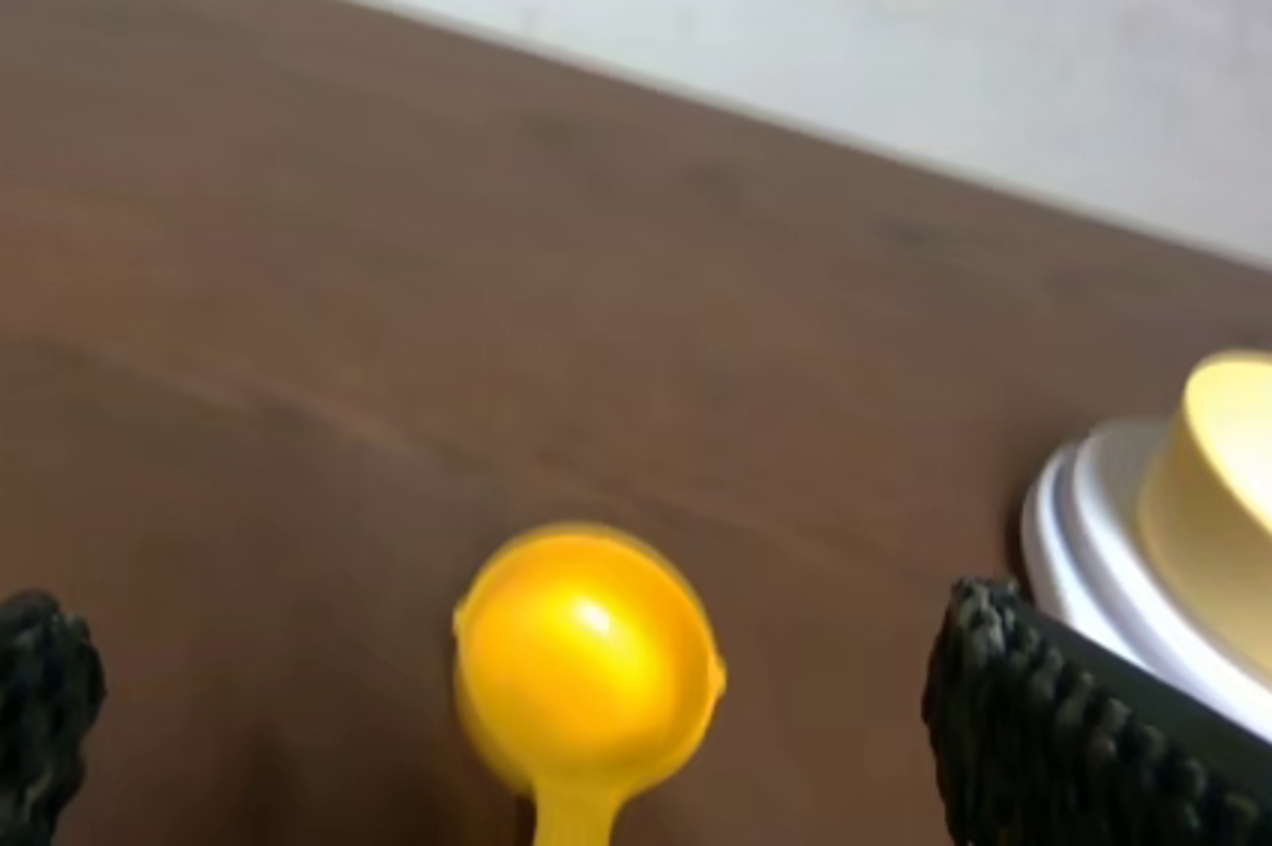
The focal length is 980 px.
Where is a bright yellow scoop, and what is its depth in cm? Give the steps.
Position in the image: (589, 685)
Edge pixels: (474, 740), (701, 606)
Size in pixels = √((701 − 474)² + (740 − 606)²) = 264 px
Physical size ≈ 6.5 cm
Distance from the camera = focal length × physical size / size in pixels = 980 × 6.5 / 264 = 24.1 cm
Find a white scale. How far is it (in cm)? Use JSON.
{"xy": [1096, 580], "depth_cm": 30.1}
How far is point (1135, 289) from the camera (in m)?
0.534
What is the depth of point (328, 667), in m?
0.248
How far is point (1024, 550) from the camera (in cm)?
33.4
